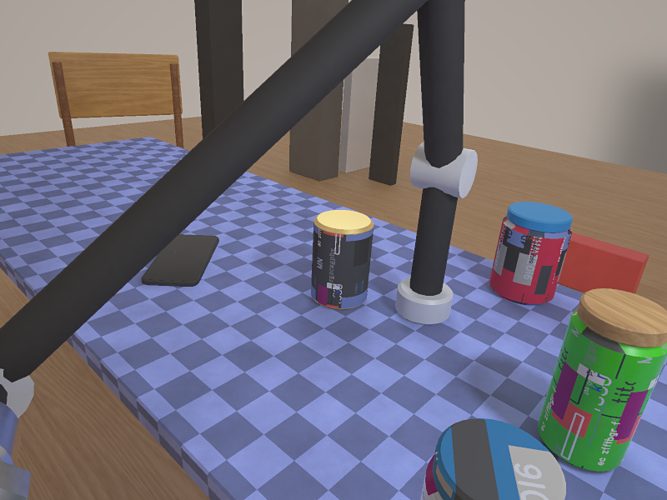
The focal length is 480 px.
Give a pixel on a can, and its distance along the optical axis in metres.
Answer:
(341, 258), 0.571 metres

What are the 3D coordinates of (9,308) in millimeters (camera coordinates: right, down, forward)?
(-1157, 210, 1716)

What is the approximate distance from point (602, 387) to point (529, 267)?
270 mm

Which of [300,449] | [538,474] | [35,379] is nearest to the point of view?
[538,474]

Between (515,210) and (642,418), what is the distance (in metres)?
0.275

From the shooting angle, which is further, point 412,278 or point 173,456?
point 412,278

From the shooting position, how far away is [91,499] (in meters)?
1.061

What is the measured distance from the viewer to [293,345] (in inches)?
21.02

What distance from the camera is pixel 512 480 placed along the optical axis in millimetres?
214

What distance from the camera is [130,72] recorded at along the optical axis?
67.54 inches

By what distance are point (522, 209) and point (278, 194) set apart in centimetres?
52.6

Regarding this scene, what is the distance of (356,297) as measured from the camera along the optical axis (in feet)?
1.970

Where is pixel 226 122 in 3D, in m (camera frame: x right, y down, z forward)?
(-0.082, -0.097, 0.366)

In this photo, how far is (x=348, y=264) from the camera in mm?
575

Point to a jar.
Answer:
(604, 377)

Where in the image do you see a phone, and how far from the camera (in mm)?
(182, 262), 684 mm

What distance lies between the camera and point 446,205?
1.748ft

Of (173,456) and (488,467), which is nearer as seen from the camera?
(488,467)

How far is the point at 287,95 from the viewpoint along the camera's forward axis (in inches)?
14.31

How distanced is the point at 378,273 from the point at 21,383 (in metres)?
0.457
